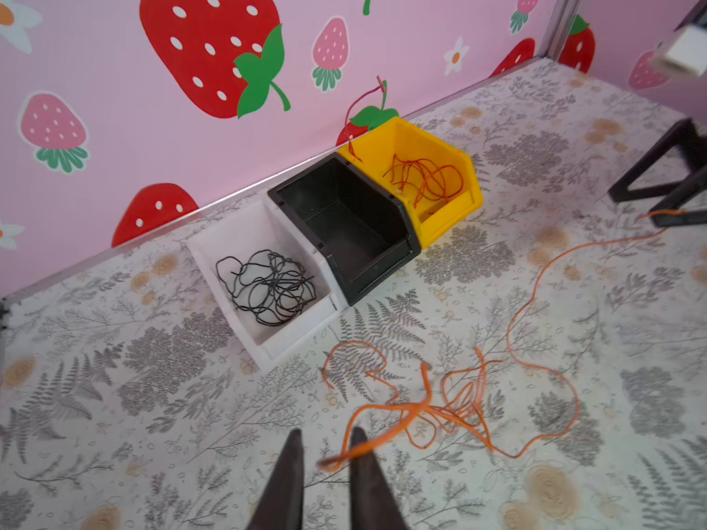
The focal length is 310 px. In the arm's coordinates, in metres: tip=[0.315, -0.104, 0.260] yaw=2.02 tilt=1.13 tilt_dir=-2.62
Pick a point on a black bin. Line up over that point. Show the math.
Black bin: pixel (352, 219)
Where the gripper would land: (363, 497)
Gap right in the picture ≈ 0.009 m (measured in the arm's xy plane; from this camera angle, the point appears left of the landing spot)
Gap up in the picture ≈ 0.331 m
Picture right, in the arm's axes = (cos(yaw), sin(yaw)) = (cos(2.02), sin(2.02)) = (-0.434, 0.901)
Picture up, in the arm's axes = (-sin(yaw), cos(yaw)) = (-0.901, -0.434)
Move = gap right × picture right + gap up × picture up = 0.009 × (-0.434, 0.901) + 0.331 × (-0.901, -0.434) = (-0.302, -0.136) m
New position = tip + move = (0.315, -0.104) + (-0.302, -0.136) = (0.013, -0.240) m
Distance to move = √((-0.302)² + (-0.136)²) = 0.331 m
Lined up already (within 0.02 m)? 0.331 ≥ 0.02, so no
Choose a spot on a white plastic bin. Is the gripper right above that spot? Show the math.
White plastic bin: pixel (256, 228)
Where the gripper would land: (363, 497)
Gap right in the picture ≈ -0.125 m
Gap up in the picture ≈ 0.289 m
Picture right, in the arm's axes = (cos(yaw), sin(yaw)) = (cos(2.02), sin(2.02)) = (-0.434, 0.901)
Picture up, in the arm's axes = (-sin(yaw), cos(yaw)) = (-0.901, -0.434)
Move = gap right × picture right + gap up × picture up = -0.125 × (-0.434, 0.901) + 0.289 × (-0.901, -0.434) = (-0.206, -0.238) m
New position = tip + move = (0.315, -0.104) + (-0.206, -0.238) = (0.109, -0.342) m
Distance to move = √((-0.206)² + (-0.238)²) = 0.315 m
Lined up (within 0.02 m)? 0.315 ≥ 0.02, so no
